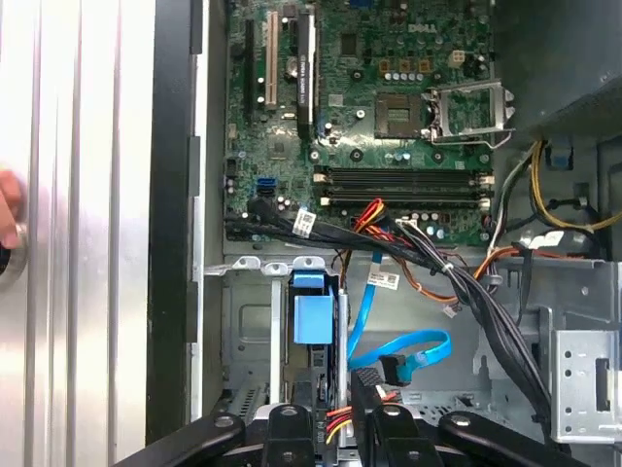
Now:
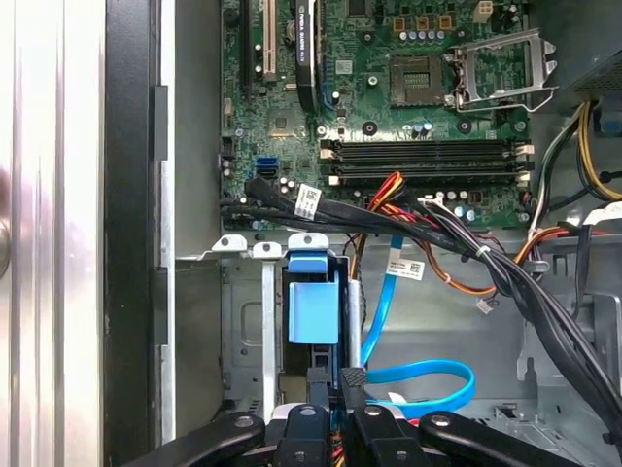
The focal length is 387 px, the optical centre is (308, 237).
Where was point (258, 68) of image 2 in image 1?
[260, 99]
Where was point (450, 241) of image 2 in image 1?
[421, 258]
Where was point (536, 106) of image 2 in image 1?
[497, 143]
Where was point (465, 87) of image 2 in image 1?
[439, 123]
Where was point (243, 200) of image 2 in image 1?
[245, 215]
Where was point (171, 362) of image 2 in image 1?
[199, 356]
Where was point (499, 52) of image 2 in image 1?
[468, 94]
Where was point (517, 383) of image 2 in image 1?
[473, 377]
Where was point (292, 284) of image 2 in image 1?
[296, 297]
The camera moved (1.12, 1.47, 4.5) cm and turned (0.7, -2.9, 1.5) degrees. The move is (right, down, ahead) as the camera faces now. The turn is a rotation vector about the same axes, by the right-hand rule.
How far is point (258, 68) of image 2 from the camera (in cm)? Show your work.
Match in image 1: (260, 99)
Lens distortion: small
With the camera's turn undone = (260, 99) rotated by (-0.7, 2.9, -1.5) degrees = (276, 106)
Parallax in y = 106 - 68 = 38 px
Pixels from centre = 106 - 237 = -131 px
Depth = (focal length * move down - pixels from centre * move ahead) / parallax = (387 * 1.47 - (-131) * 4.5) / 38 = (568.89 - (-589.5)) / 38 = 1158.39 / 38 = 30.5 cm
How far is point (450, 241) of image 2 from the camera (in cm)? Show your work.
Match in image 1: (421, 258)
Lens distortion: small
With the camera's turn undone = (421, 258) rotated by (-0.7, 2.9, -1.5) degrees = (443, 260)
Parallax in y = 260 - 241 = 19 px
Pixels from centre = 260 - 237 = 23 px
Depth = (focal length * move down - pixels from centre * move ahead) / parallax = (387 * 1.47 - 23 * 4.5) / 19 = (568.89 - 103.5) / 19 = 465.39 / 19 = 24.5 cm
